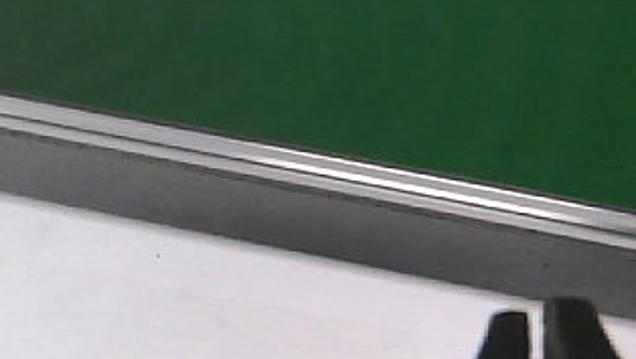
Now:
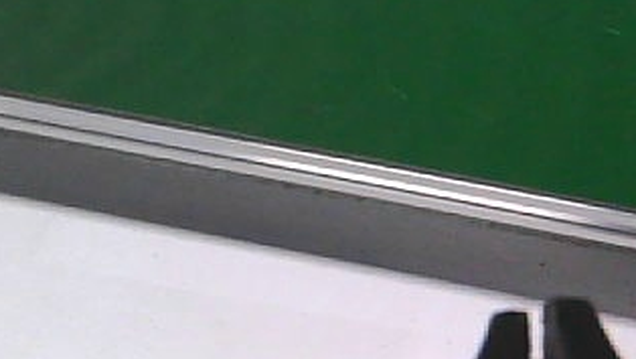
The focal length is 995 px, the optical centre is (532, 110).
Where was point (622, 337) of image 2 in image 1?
[624, 338]
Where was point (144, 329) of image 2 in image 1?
[145, 330]
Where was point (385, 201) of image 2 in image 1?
[384, 202]
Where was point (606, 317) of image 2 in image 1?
[608, 318]
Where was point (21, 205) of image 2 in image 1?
[23, 205]
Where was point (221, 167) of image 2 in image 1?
[222, 167]
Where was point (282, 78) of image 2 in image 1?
[284, 78]
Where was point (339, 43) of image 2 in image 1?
[341, 43]
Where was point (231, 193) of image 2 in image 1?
[233, 194]
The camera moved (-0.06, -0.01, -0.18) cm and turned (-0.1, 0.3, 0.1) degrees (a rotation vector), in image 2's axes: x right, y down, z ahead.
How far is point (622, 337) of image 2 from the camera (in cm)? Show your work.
Same point in image 1: (624, 338)
Lens distortion: small
Corrected for the turn = (624, 338) rotated by (0.1, -0.3, -0.1) degrees = (619, 336)
Shift in x = 619 − 622 = -3 px, too small to triangulate
Depth by eye ≈ 36.9 cm
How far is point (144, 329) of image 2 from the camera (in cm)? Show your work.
Same point in image 1: (145, 330)
Lens distortion: small
Corrected for the turn = (145, 330) rotated by (0.1, -0.3, -0.1) degrees = (140, 329)
Shift in x = 140 − 144 = -4 px, too small to triangulate
Depth by eye ≈ 36.9 cm
